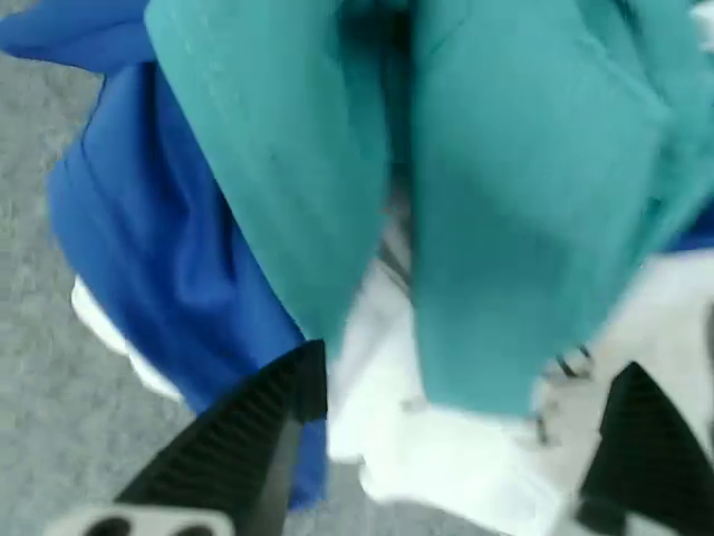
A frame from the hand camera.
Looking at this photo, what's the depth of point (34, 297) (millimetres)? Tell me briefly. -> Point (34, 297) is at a depth of 255 millimetres.
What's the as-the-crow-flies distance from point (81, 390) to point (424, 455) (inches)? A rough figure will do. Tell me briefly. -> The direct distance between point (81, 390) and point (424, 455) works out to 7 inches.
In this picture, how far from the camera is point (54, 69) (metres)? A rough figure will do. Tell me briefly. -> Point (54, 69) appears at a camera distance of 0.23 metres.
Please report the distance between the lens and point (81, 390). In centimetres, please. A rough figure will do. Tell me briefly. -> From where the picture was taken, point (81, 390) is about 26 centimetres away.
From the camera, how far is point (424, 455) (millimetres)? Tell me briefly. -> Measured from the camera, point (424, 455) is 213 millimetres away.
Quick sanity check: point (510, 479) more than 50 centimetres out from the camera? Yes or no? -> no
